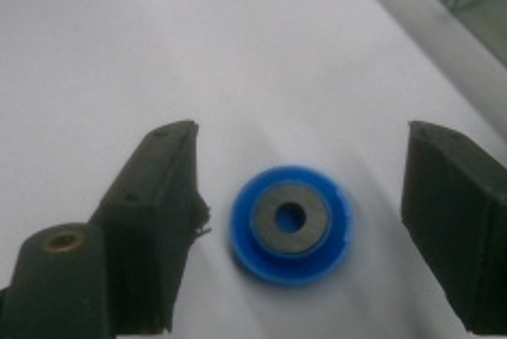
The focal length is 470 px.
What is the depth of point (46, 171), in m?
0.131
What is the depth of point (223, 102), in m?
0.138
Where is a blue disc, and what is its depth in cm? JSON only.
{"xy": [290, 234], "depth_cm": 10.7}
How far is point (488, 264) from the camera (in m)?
0.067
